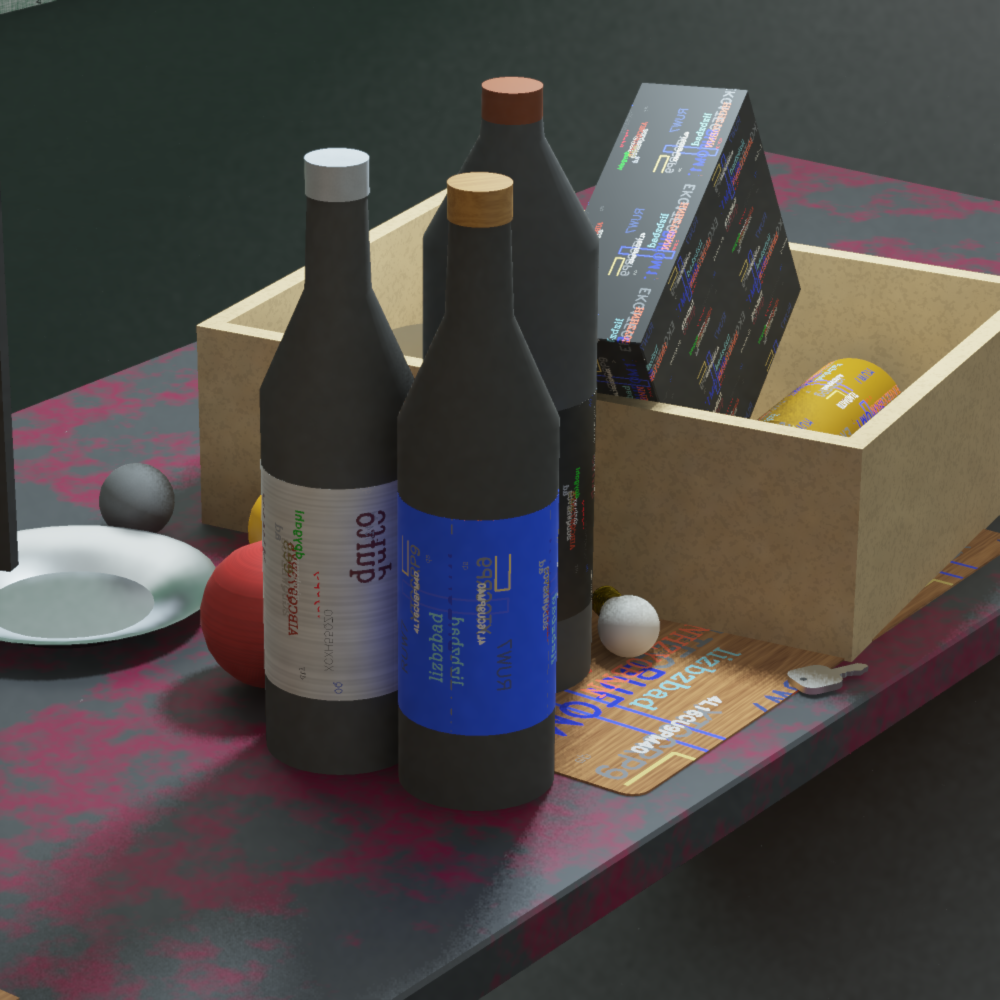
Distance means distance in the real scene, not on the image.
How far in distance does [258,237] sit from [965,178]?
105.8 cm

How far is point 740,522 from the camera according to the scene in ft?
5.927

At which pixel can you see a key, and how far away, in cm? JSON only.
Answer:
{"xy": [822, 677], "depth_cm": 177.4}

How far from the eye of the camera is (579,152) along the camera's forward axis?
5126 mm

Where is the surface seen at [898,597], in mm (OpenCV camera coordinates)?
(215, 53, 1855)

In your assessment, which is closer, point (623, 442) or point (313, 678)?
point (313, 678)

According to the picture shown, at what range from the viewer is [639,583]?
6.065 feet

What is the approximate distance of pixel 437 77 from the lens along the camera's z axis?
5.512 m

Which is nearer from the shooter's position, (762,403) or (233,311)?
(233,311)

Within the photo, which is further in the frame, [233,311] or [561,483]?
[233,311]

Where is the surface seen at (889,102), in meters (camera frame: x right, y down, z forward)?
(0.612, -0.624, 5.396)

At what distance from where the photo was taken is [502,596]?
1600 millimetres

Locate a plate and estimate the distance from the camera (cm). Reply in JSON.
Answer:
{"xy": [98, 585], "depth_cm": 187.9}

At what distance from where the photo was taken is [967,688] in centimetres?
340.3

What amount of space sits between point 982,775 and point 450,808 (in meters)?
1.658

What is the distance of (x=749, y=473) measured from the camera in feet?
5.887

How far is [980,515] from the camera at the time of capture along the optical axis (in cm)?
196.1

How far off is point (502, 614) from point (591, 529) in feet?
0.532

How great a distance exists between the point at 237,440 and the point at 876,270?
39.9 cm
